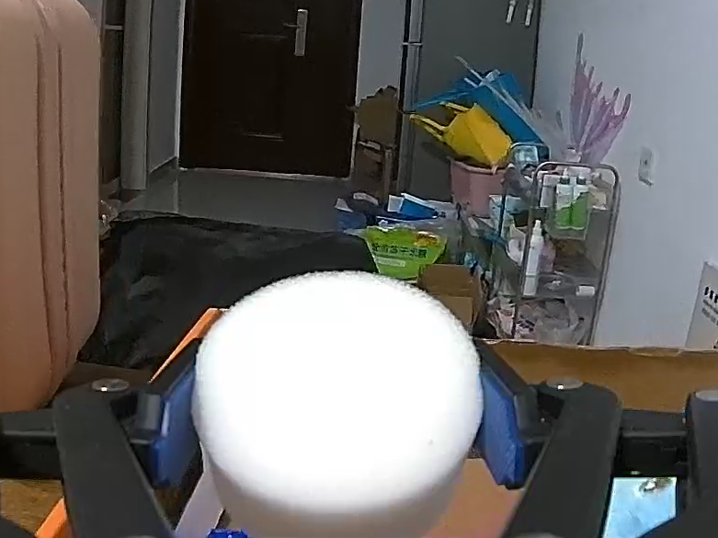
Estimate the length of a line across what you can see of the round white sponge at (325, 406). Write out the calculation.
Physical size ≈ 5.3 cm
Endpoints: (192, 406), (484, 406)
Size in pixels = 484 - 192 = 292 px
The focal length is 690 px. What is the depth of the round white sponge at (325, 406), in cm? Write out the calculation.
Distance from the camera = focal length · physical size / size in pixels = 690 · 5.3 / 292 = 12.5 cm
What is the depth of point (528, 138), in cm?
220.6
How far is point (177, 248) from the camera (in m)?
1.12
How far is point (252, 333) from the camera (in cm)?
12.8
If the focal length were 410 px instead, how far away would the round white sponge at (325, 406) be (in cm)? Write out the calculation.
Distance from the camera = focal length · physical size / size in pixels = 410 · 5.3 / 292 = 7.4 cm
